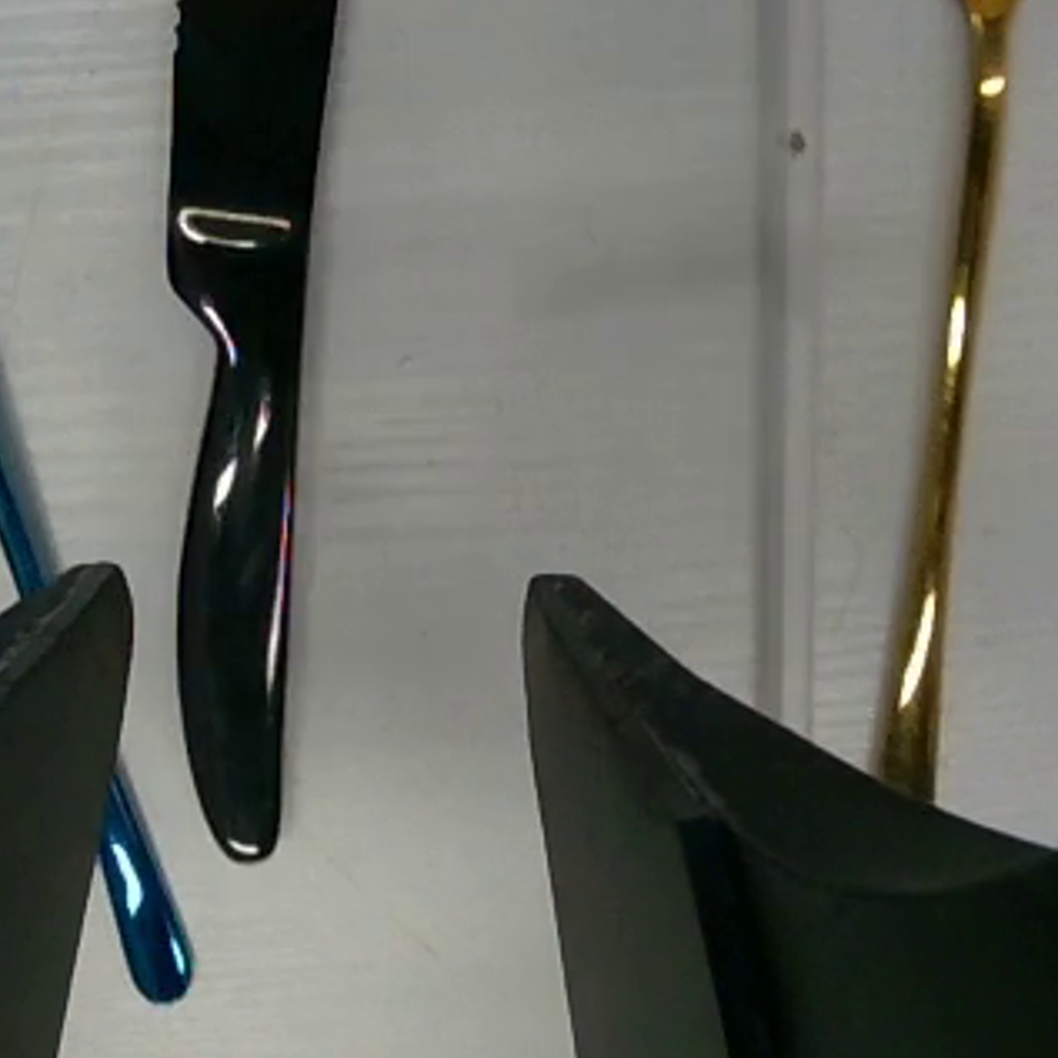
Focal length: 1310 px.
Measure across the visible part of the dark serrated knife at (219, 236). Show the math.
Physical span ≈ 1.8 cm
Edge pixels: (168, 233), (305, 243)
Apparent span = √((305 − 168)² + (243 − 233)²) = 137 px
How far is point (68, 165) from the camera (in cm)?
16.9
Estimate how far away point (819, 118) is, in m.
0.164
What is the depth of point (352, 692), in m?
0.208
